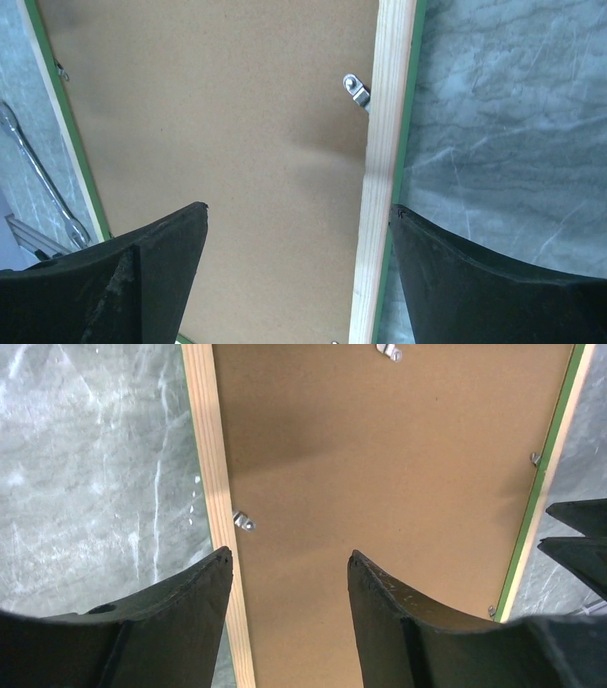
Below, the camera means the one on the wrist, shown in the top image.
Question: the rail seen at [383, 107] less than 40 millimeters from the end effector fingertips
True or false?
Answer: False.

